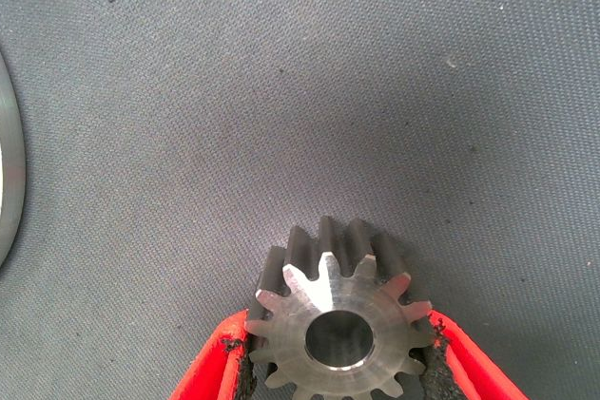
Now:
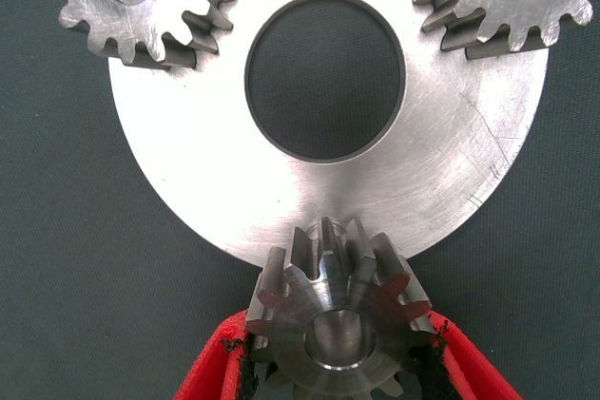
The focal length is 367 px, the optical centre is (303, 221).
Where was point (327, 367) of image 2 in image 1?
moved
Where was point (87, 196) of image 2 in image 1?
out of view
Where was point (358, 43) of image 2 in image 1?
out of view
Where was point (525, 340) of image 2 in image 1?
hidden
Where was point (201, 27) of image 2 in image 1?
out of view
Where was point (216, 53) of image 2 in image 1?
out of view
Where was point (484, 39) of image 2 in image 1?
out of view
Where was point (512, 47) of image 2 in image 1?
out of view
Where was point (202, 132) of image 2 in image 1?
out of view
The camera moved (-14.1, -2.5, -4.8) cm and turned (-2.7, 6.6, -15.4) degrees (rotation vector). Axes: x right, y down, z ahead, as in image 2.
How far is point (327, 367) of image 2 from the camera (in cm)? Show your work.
Same point in image 1: it moved, so can't triangulate
Estimated depth ≈ 8.1 cm
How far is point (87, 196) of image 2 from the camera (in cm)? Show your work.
Same point in image 1: out of view, so can't triangulate
Estimated depth ≈ 13.7 cm
